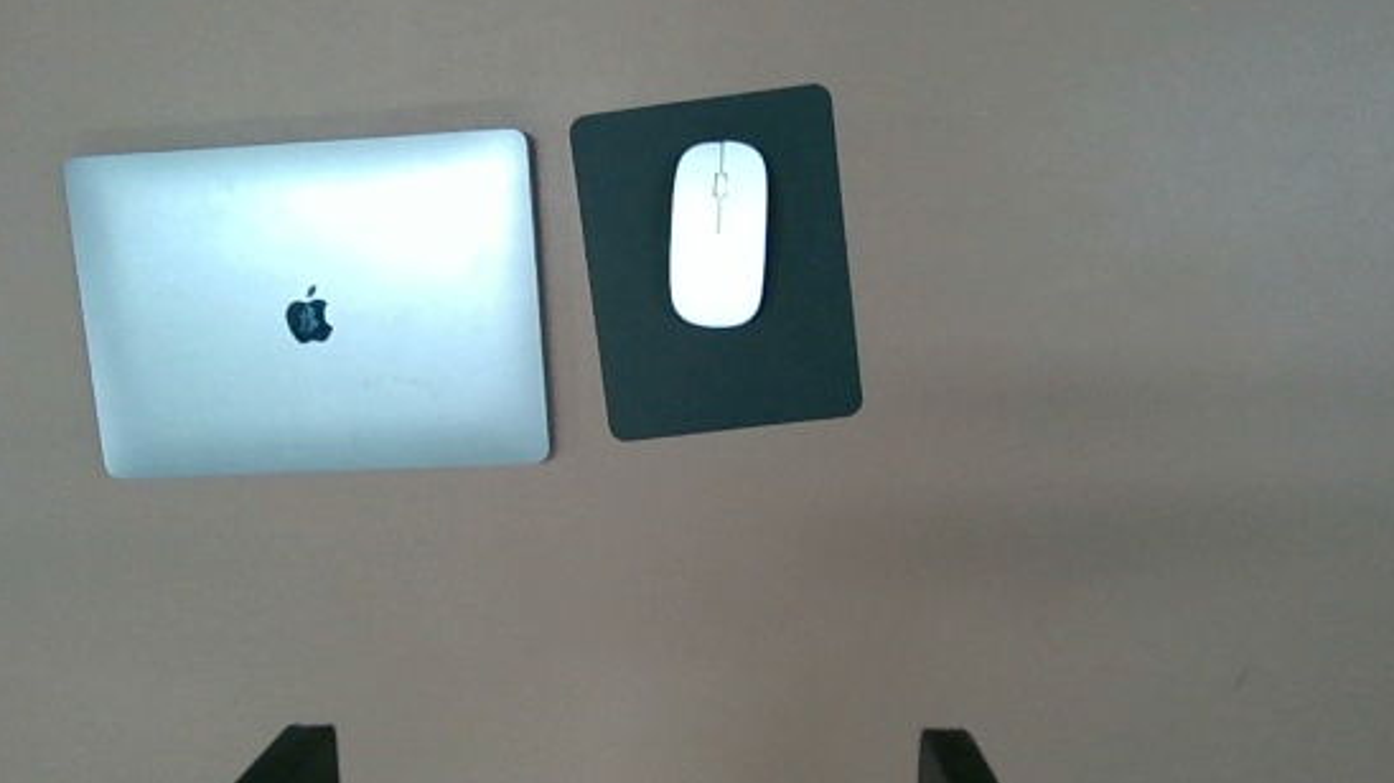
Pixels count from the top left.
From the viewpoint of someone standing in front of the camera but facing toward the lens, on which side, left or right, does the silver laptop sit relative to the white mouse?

Right

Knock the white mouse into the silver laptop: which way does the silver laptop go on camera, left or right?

Left

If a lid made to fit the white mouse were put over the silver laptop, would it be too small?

Yes

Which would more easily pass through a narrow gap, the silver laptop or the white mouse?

The white mouse

